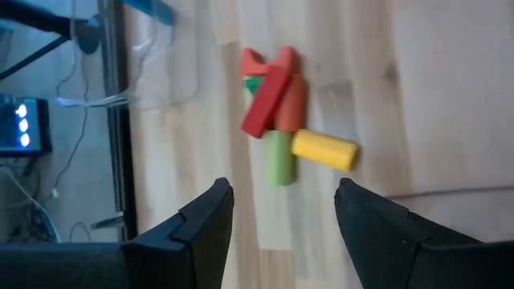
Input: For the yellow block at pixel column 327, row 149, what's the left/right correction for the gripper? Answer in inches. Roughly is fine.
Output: 2 to the right
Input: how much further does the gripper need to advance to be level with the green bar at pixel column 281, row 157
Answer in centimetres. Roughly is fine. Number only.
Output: 16
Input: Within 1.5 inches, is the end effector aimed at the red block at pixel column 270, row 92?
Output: Yes.
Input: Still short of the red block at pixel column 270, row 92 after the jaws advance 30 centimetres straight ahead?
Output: No.
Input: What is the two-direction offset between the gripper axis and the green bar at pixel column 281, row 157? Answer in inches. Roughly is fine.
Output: 1 to the right, 2 down
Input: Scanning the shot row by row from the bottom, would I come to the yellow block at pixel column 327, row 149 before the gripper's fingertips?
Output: No.
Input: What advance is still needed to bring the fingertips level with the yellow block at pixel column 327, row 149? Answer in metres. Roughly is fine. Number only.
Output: 0.14
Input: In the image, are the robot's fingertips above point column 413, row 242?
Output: Yes.
